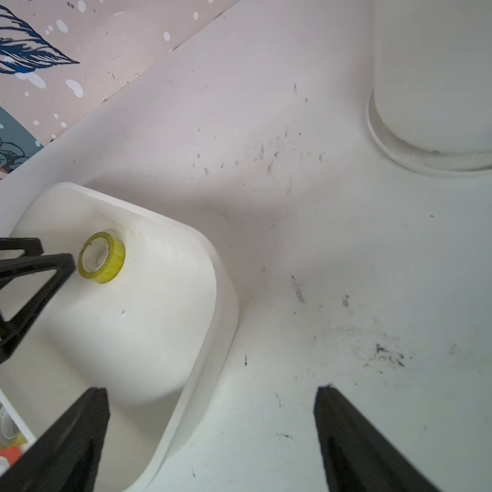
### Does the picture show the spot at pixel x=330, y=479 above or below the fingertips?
below

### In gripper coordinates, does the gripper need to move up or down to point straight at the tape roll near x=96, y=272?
down

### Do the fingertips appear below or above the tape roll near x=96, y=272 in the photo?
below

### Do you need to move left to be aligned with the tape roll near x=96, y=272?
yes

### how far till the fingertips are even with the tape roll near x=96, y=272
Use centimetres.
17.3 centimeters

